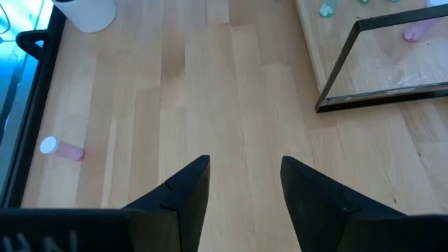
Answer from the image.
<question>What's the along-axis gap between the gripper tips and the white cap?
a. 0.417 meters
b. 0.209 meters</question>
<answer>b. 0.209 meters</answer>
<question>does the tool need to go right to center on the white cap
a. No
b. Yes</question>
<answer>a. No</answer>
